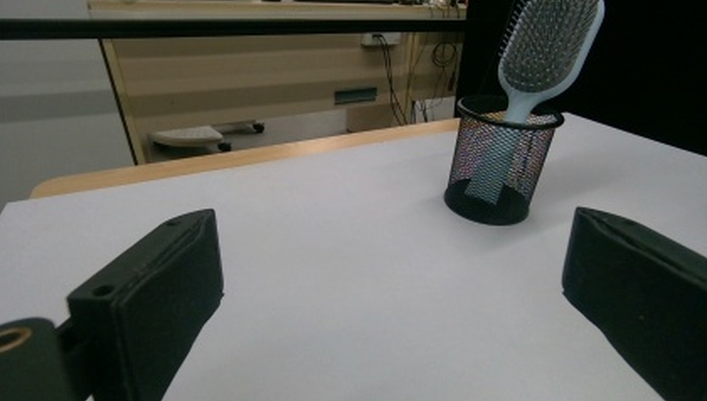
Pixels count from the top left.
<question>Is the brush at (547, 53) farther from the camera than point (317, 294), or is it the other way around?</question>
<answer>The brush at (547, 53)</answer>
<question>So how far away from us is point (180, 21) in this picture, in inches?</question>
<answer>37.4in</answer>
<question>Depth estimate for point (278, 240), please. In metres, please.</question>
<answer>0.305m</answer>
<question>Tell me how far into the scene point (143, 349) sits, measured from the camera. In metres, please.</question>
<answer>0.062m</answer>
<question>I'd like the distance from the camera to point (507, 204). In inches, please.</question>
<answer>12.9in</answer>
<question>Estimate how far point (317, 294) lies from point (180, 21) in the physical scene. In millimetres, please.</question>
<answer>977mm</answer>
